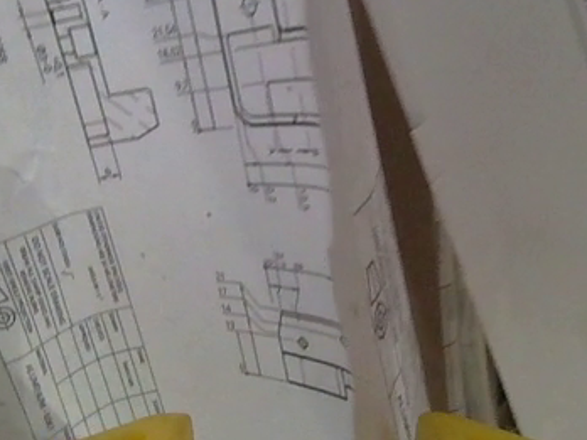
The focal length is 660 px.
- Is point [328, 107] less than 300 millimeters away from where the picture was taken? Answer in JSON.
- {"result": true}
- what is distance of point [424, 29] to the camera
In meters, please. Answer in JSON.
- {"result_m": 0.120}
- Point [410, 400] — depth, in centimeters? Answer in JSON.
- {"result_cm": 15.2}
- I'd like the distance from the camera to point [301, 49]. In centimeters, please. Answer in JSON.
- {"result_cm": 14.0}
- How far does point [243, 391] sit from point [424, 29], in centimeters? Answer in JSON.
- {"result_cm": 11.8}
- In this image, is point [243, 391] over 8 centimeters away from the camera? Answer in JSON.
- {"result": true}
